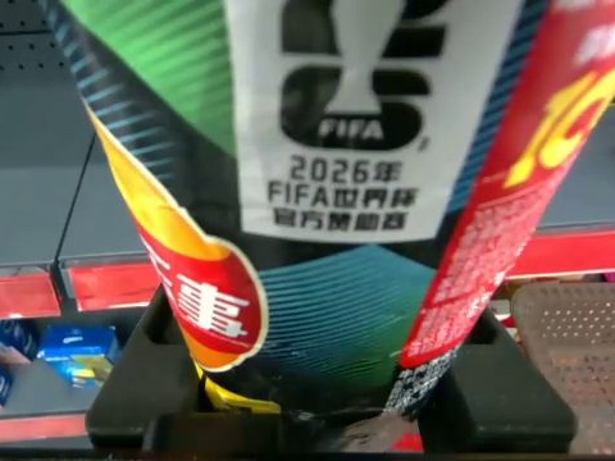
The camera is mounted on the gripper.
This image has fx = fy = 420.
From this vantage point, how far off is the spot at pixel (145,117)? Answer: 42 millimetres
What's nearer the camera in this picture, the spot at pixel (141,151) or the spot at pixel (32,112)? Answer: the spot at pixel (141,151)
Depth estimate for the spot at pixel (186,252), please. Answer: 53 millimetres
